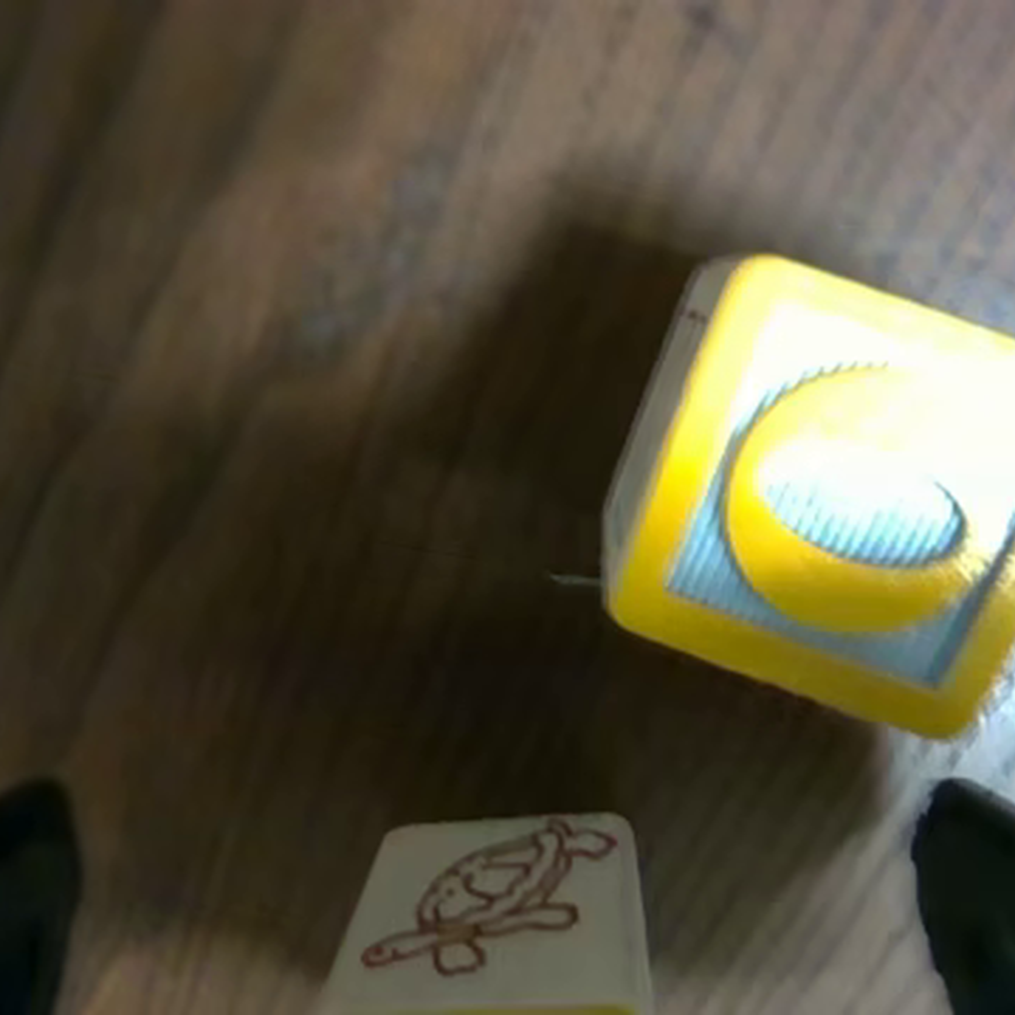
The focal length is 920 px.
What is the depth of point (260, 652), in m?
0.11
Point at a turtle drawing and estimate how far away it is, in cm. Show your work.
Pixel: (486, 900)
Edge pixels: (365, 960), (617, 846)
Apparent size = sqrt((617 - 365)^2 + (960 - 846)^2) = 277 px
Physical size ≈ 2.9 cm
Depth = focal length * physical size / apparent size = 920 * 2.9 / 277 = 9.6 cm
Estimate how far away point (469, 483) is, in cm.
10.0
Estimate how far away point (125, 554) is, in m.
0.11
